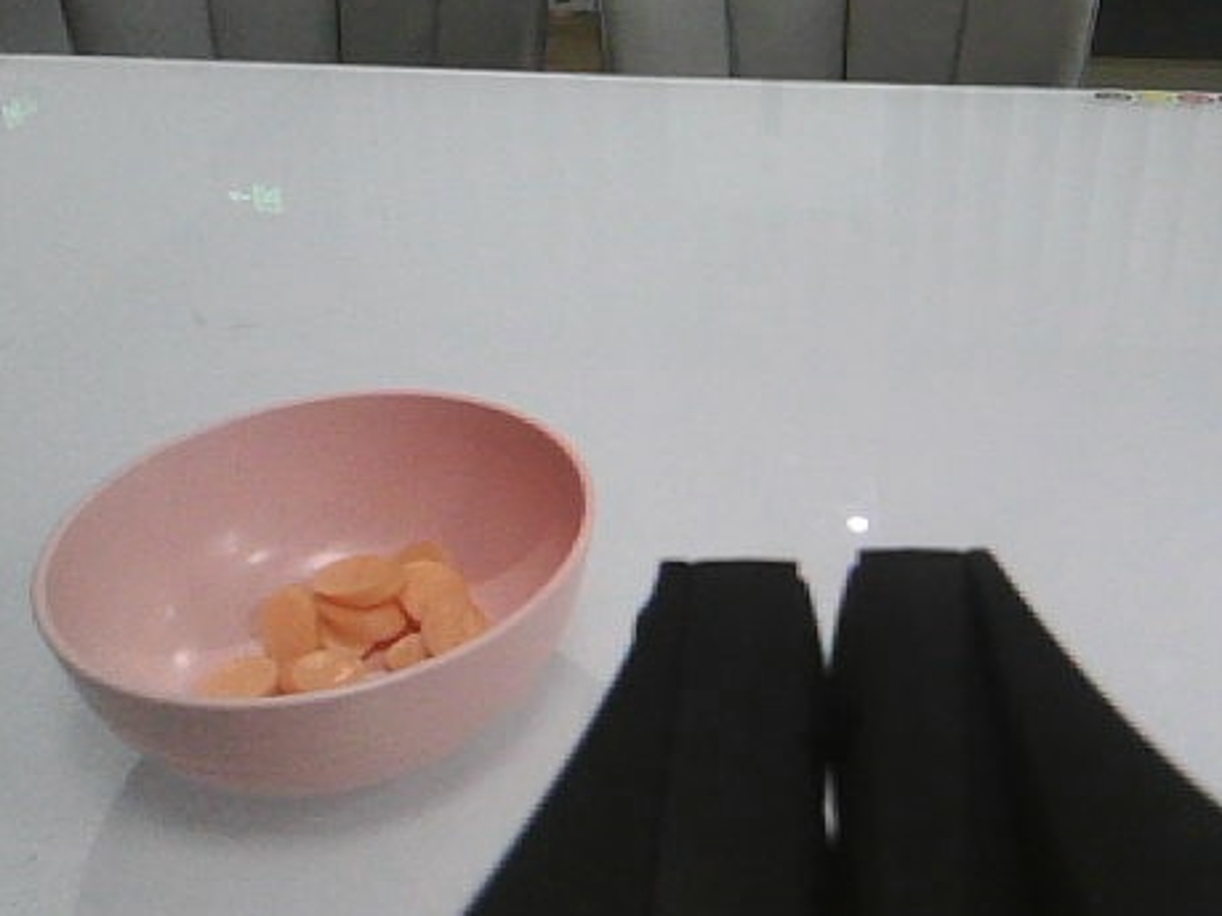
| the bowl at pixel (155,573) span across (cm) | 12 |
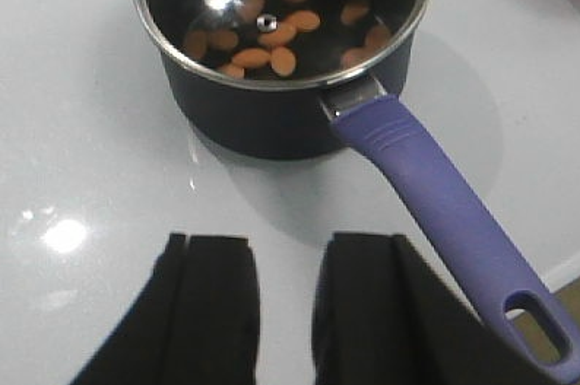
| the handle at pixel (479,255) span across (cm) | 3 |
